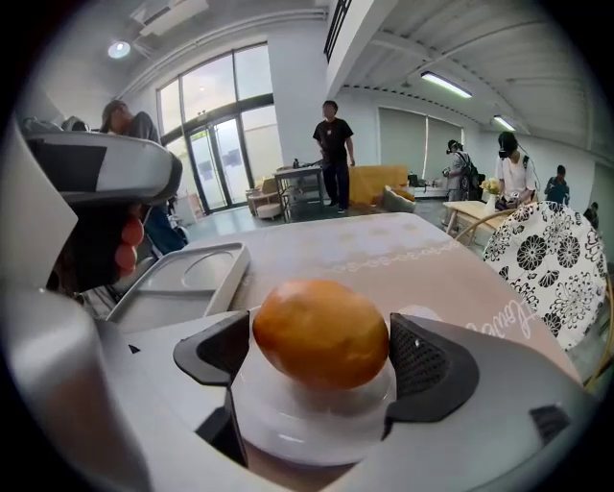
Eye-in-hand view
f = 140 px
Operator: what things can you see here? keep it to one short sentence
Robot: a golden-brown roundish item over a white plate, a light tray, a table, a black-and-white floral cushion, gripper jaws and several people in the background.
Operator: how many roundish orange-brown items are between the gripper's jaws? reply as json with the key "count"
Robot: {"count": 1}
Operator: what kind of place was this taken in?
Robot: a bright indoor room with large windows
Operator: Camera distance of the point at (389, 175)?
Robot: 3.2 metres
Operator: what depth is the point at (291, 238) at
Robot: 0.3 metres
Operator: Tell me the distance from the viewpoint to the point at (224, 136).
Robot: 2.8 metres
Operator: What's the 3D distance the round golden-brown bun at (321, 332) to the point at (291, 238)?
Robot: 0.2 metres
